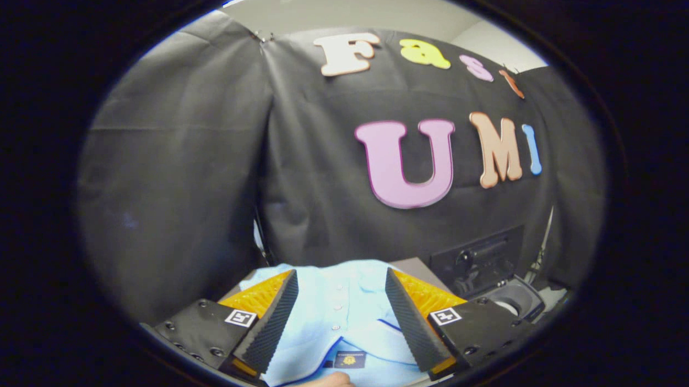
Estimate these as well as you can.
What's the distance from my viewpoint to the small dark washing machine at column 487, row 274? Round it.
Answer:
Roughly 34 centimeters from the viewpoint.
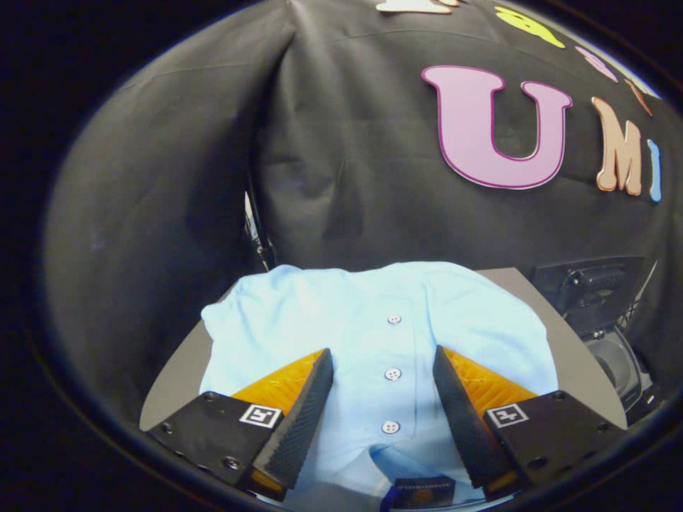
What's the distance from my viewpoint to the grey table at column 573, row 355? Round it.
Answer:
Roughly 9 centimeters from the viewpoint.
